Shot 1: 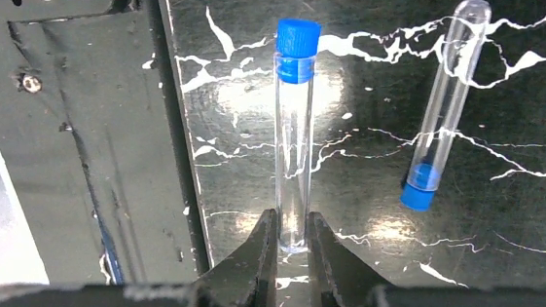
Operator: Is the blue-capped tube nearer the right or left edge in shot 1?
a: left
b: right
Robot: b
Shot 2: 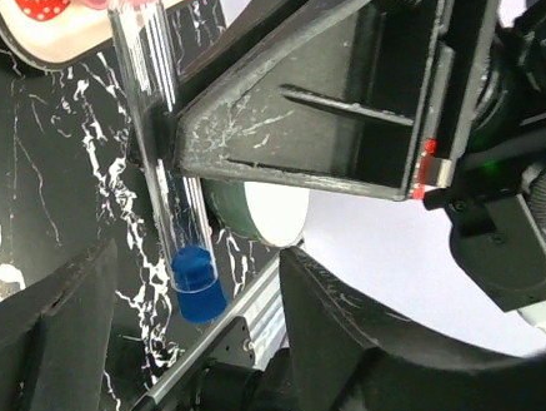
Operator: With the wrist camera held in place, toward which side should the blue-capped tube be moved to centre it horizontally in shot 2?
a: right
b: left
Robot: a
